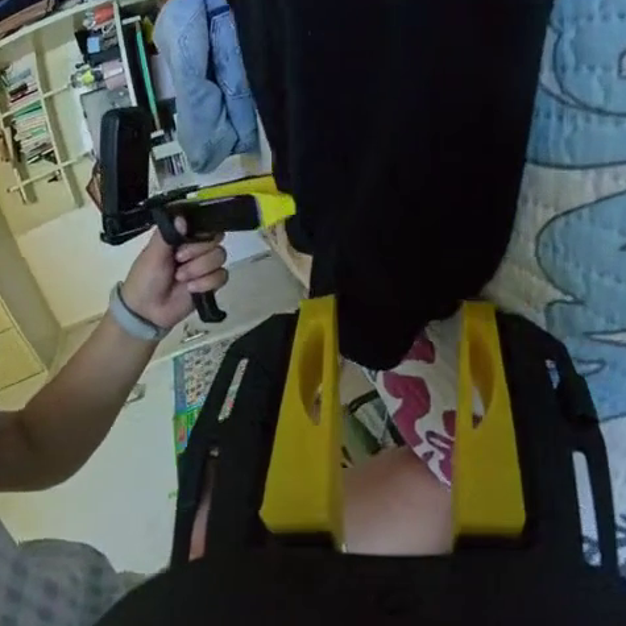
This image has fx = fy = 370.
[request] depth from camera for the spot at (x=529, y=311)
Report lengths in metres. Round it.
[reply] 0.09 meters.
[request] What depth would a depth sensor at the camera report for the spot at (x=494, y=112), in metres? Round it.
[reply] 0.07 meters.
[request] In this picture, how far from the camera is the spot at (x=588, y=54), in metres? Round it.
[reply] 0.05 meters.
[request] please estimate depth for the spot at (x=533, y=281)
Report lengths in metres. Round it.
[reply] 0.09 meters.
[request] Work out how far the spot at (x=193, y=106) is from the camera's viewpoint. Report lengths in metres. Round it.
[reply] 0.43 meters.
[request] distance camera the spot at (x=569, y=27)
Report lengths in metres. Round it.
[reply] 0.05 meters.
[request] Checking: how far is the spot at (x=116, y=37) from my camera right now, in metres? Round it.
[reply] 1.42 meters.
